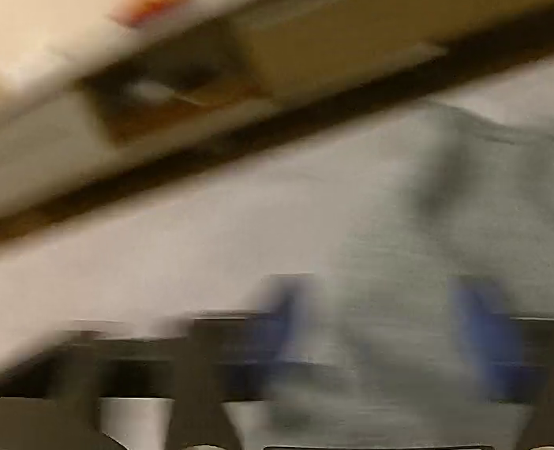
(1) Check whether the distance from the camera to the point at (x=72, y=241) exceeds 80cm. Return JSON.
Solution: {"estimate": false}
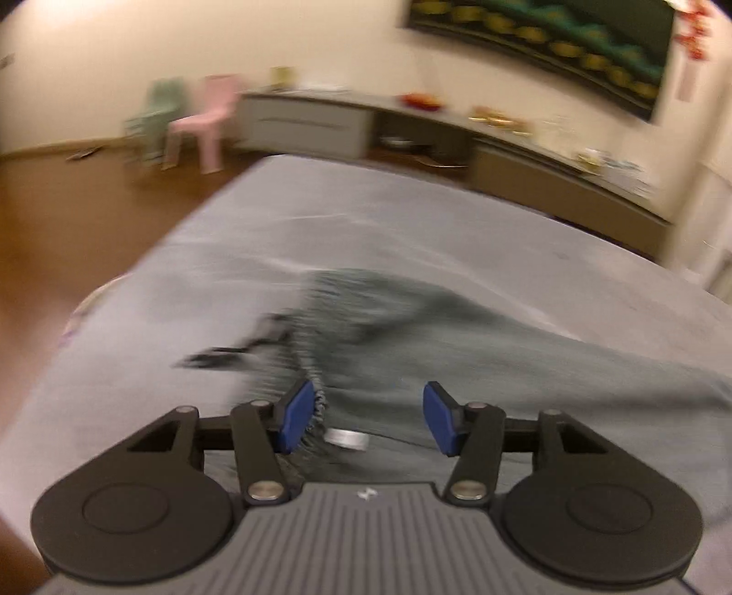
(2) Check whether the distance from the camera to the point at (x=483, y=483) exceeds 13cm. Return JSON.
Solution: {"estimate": false}
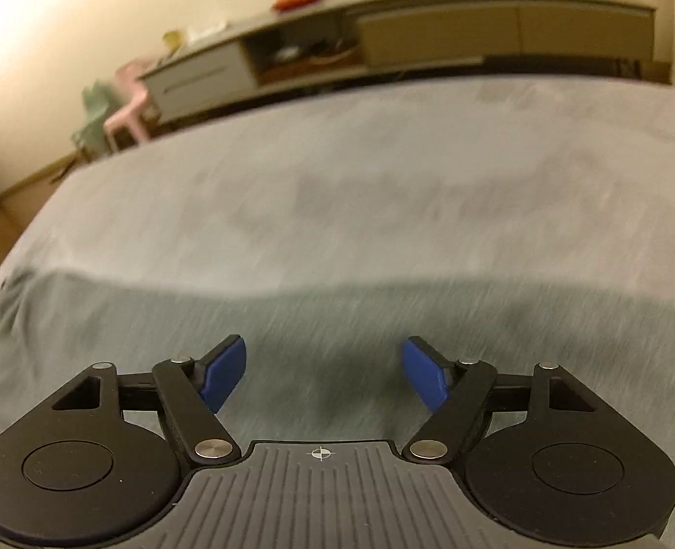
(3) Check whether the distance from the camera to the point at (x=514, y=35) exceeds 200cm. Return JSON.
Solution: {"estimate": false}
